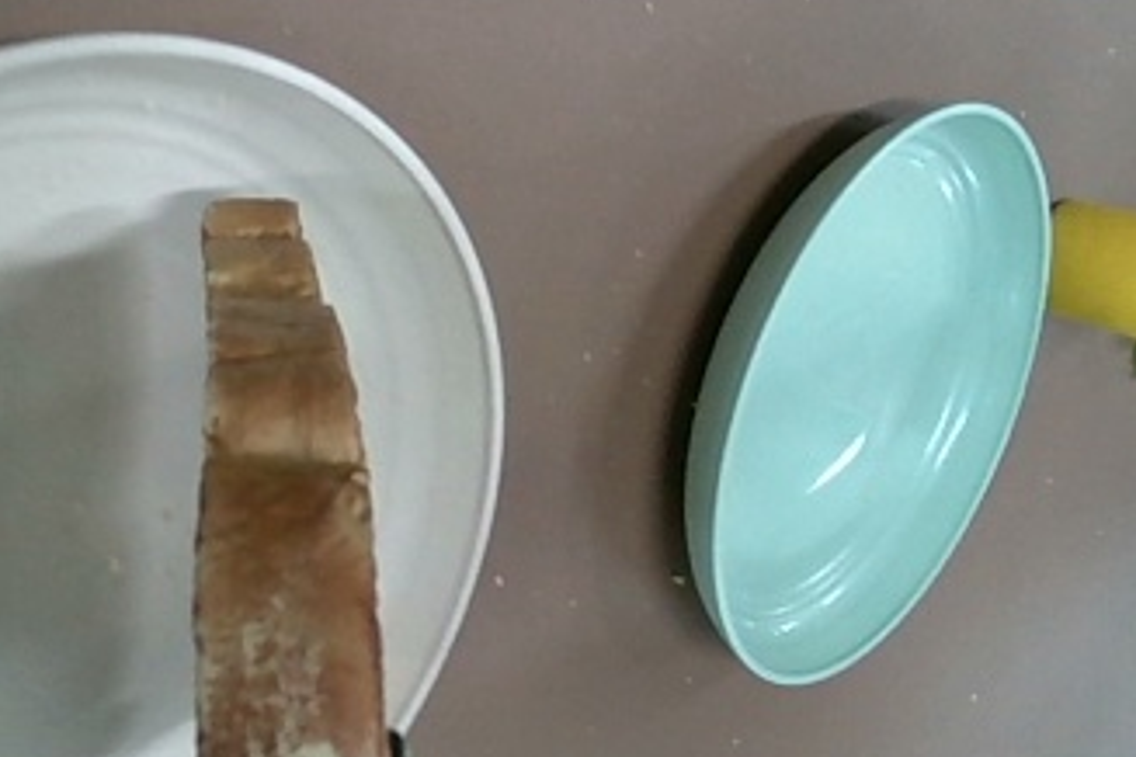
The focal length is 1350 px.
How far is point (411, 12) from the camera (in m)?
0.289
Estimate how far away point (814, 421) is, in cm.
45.2
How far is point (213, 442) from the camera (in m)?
0.137
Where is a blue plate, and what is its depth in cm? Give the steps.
Position in the image: (884, 324)
Edges: (746, 661), (984, 105)
Size in the image = √((984 − 746)² + (661 − 105)²) = 605 px
Real size ≈ 19.3 cm
Distance from the camera = focal length × real size ÷ size in the image = 1350 × 19.3 ÷ 605 = 43.1 cm
